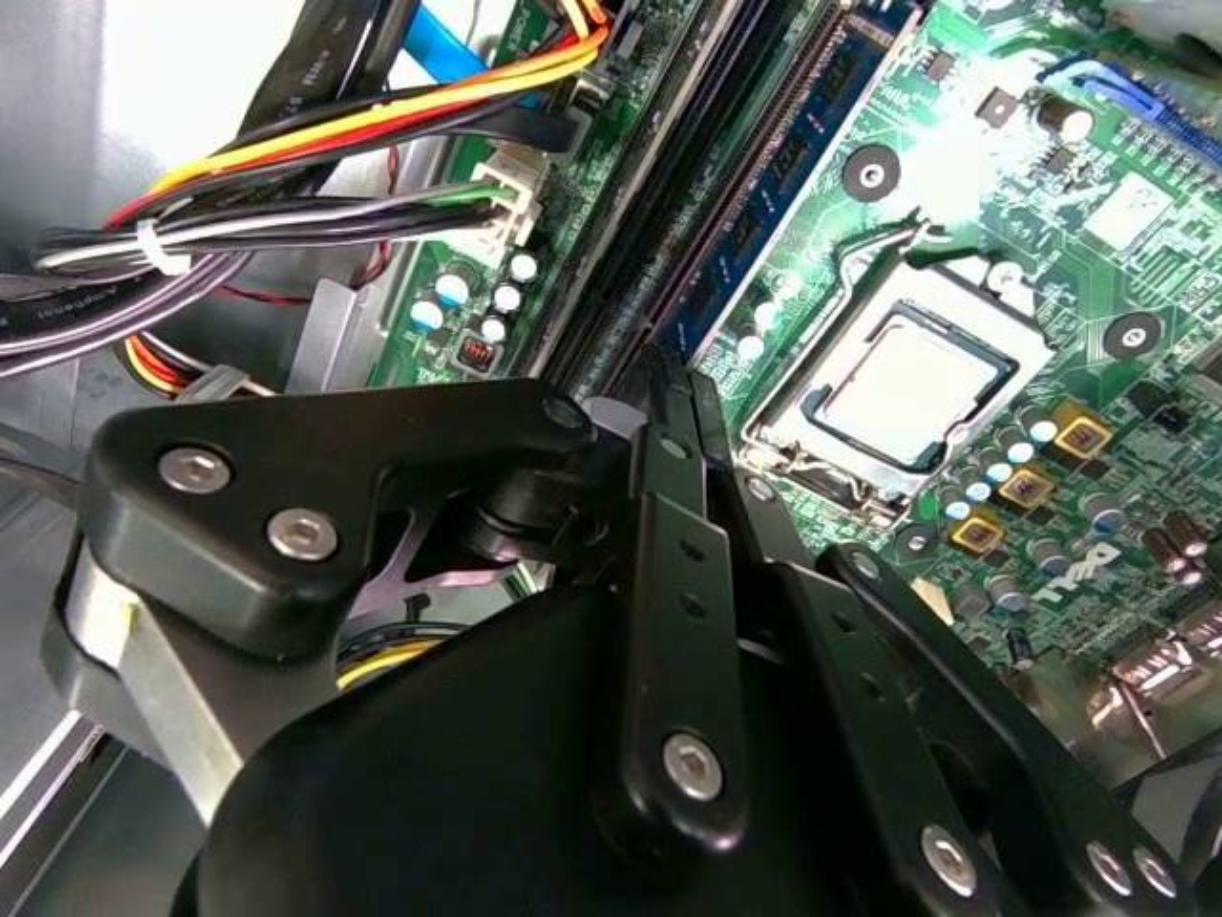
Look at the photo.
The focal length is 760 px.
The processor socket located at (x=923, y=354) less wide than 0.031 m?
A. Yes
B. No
B
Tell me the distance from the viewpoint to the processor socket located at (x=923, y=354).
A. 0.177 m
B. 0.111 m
A
